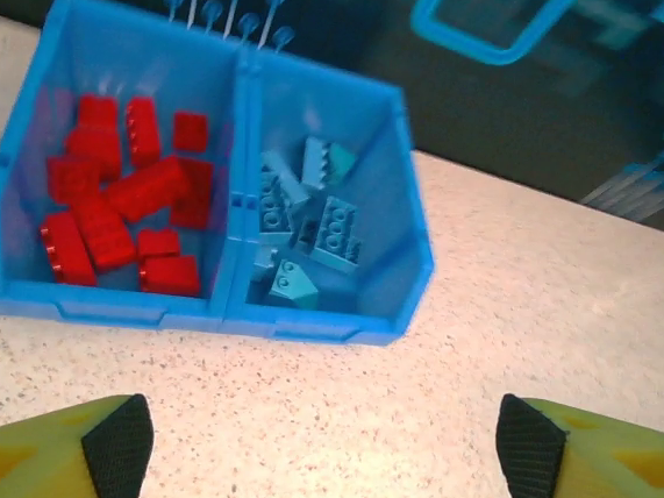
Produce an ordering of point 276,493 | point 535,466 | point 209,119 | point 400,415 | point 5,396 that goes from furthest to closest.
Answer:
1. point 209,119
2. point 400,415
3. point 276,493
4. point 5,396
5. point 535,466

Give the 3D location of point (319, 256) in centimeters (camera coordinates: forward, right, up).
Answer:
(40.4, -1.2, -0.7)

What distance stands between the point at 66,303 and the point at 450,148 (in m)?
0.486

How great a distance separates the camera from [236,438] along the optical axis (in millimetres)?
343

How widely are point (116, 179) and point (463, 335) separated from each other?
37.3 cm

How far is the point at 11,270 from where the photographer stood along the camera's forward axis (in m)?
0.284

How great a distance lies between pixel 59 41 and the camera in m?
0.328

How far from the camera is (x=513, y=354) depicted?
1.628 ft

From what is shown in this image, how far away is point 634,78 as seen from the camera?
51.1 centimetres

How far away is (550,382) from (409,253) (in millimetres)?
259

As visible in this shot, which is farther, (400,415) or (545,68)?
(545,68)

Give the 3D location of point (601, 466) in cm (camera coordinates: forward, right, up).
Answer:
(6.3, 3.8, -3.0)

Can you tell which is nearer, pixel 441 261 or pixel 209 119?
pixel 209 119

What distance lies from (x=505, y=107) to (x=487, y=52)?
0.083m

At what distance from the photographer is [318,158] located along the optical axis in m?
0.472

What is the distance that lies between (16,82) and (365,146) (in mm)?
342

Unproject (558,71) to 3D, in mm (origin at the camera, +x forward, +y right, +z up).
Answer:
(504, 249, 195)

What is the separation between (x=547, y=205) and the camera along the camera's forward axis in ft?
2.161

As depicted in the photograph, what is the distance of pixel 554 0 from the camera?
439 millimetres

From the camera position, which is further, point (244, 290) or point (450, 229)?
point (450, 229)

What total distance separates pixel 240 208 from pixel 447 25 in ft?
1.008

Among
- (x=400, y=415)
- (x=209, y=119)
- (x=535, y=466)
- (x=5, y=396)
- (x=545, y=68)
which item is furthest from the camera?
(x=545, y=68)

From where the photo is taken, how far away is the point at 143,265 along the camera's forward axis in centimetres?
35.0
